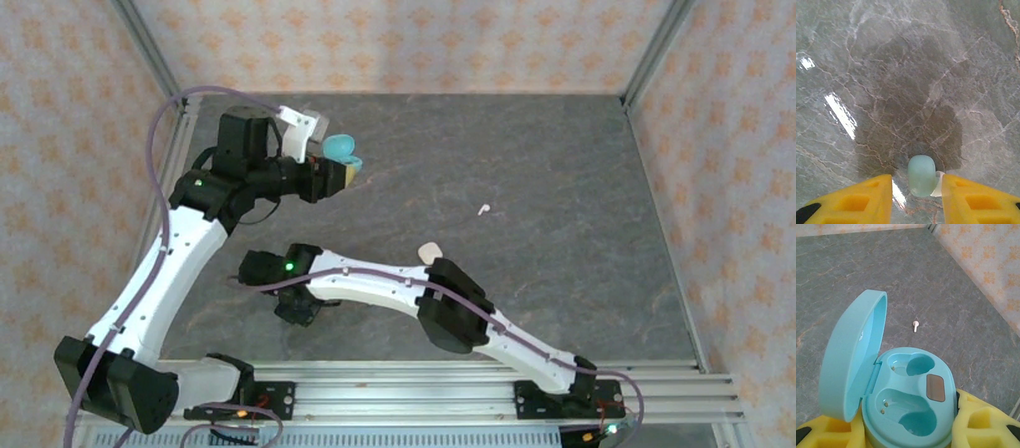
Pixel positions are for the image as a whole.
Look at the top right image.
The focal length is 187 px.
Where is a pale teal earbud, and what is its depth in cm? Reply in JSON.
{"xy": [921, 174], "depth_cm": 9.0}
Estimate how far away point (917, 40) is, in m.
0.085
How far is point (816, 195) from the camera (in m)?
0.102
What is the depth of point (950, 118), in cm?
9.5
